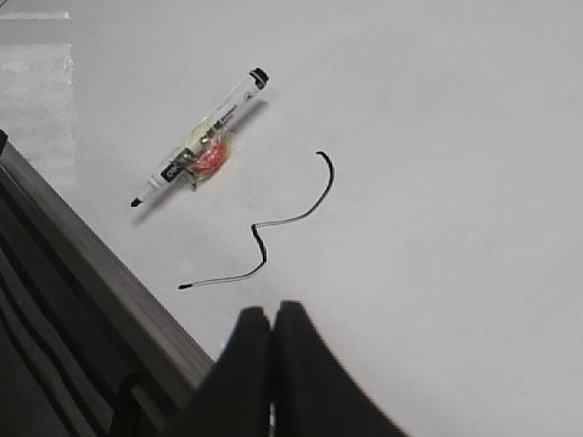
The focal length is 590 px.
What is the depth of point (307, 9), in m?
0.503
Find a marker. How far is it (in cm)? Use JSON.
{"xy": [214, 123], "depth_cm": 43.0}
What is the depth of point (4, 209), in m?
0.660
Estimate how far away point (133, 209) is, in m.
0.453
